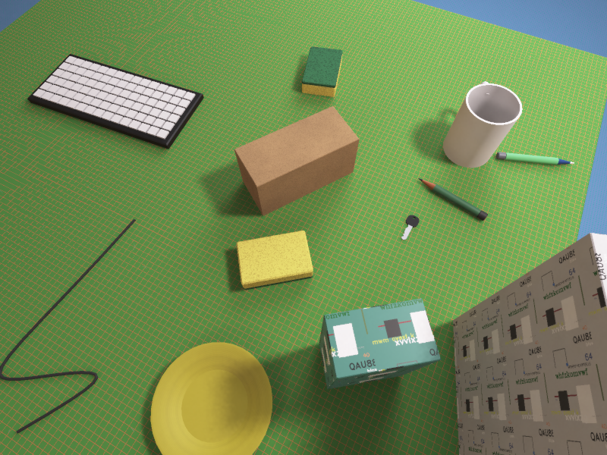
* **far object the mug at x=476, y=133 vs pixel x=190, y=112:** Pixel x=190, y=112
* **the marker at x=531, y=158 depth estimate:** 64 cm
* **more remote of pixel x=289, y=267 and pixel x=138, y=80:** Pixel x=138, y=80
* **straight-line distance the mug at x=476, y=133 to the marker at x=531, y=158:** 14 cm
